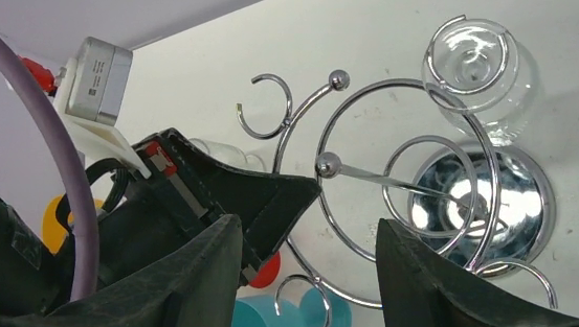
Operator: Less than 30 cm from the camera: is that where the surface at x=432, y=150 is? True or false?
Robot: false
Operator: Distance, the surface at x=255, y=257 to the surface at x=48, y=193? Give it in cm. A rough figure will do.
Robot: Estimated: 70 cm.
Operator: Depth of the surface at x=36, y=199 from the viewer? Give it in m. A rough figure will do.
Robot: It's about 0.82 m away.
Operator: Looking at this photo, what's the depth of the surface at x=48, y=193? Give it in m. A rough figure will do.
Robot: Estimated at 0.84 m.
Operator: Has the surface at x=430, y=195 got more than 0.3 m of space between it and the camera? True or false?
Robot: true
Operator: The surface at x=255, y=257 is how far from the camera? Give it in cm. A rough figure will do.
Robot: Its depth is about 27 cm.
